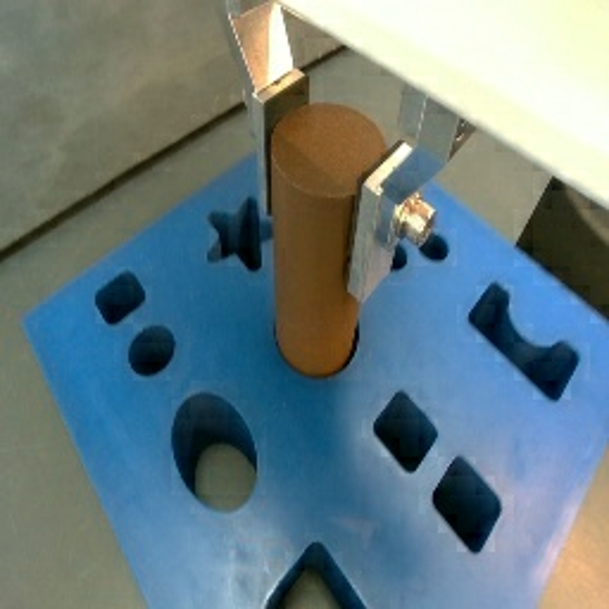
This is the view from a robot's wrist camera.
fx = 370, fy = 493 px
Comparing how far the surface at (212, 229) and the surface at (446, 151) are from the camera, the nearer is the surface at (446, 151).
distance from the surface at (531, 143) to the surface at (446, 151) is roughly 31 mm
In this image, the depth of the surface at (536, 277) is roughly 212 mm.
